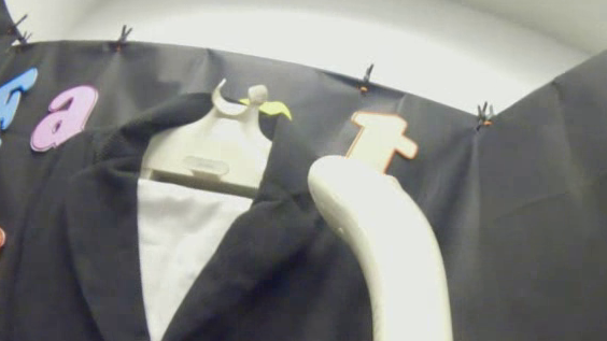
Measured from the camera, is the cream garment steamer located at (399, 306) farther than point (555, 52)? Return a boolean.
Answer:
False
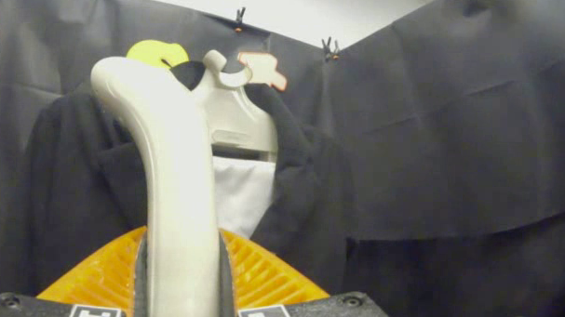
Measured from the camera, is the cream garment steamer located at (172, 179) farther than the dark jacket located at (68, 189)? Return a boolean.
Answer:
False
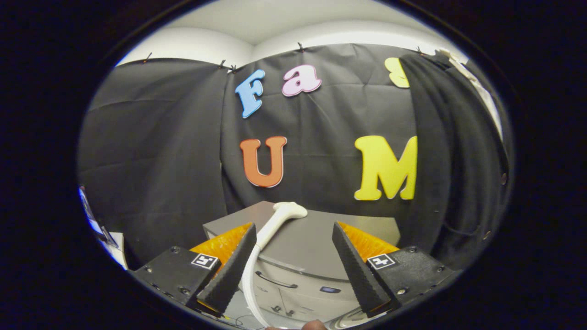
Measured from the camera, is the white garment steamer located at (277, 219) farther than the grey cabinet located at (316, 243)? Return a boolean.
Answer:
True
